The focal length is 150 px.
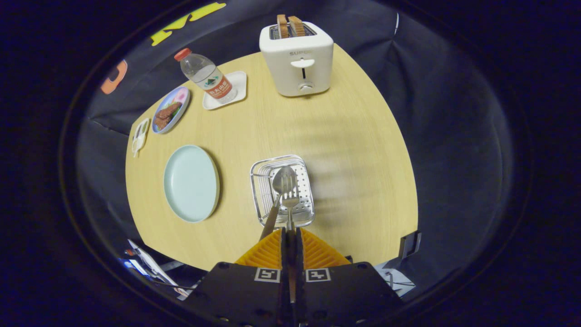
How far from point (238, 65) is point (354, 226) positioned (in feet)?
2.01

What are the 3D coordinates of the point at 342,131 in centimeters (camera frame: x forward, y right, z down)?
(28.3, 9.8, -8.6)

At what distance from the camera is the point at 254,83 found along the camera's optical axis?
32.3cm

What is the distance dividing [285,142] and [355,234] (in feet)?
0.83

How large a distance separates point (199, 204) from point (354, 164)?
1.187 ft

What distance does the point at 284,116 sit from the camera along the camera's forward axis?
302 mm

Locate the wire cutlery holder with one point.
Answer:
[304, 189]

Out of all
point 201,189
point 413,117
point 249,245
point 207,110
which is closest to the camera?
point 249,245

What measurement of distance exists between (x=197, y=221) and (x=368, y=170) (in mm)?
391

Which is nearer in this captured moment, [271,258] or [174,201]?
[271,258]

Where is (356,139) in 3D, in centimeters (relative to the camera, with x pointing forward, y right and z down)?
(27.7, 12.7, -6.7)

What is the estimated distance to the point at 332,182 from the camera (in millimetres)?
268

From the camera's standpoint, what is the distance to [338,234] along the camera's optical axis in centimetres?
24.4

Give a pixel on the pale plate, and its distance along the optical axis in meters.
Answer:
(190,183), 0.298 meters

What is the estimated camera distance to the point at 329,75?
0.762 ft

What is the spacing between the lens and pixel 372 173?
26.2 cm

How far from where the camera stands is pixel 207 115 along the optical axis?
32.9 cm

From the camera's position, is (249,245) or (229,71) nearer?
(249,245)

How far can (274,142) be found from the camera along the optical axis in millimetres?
296
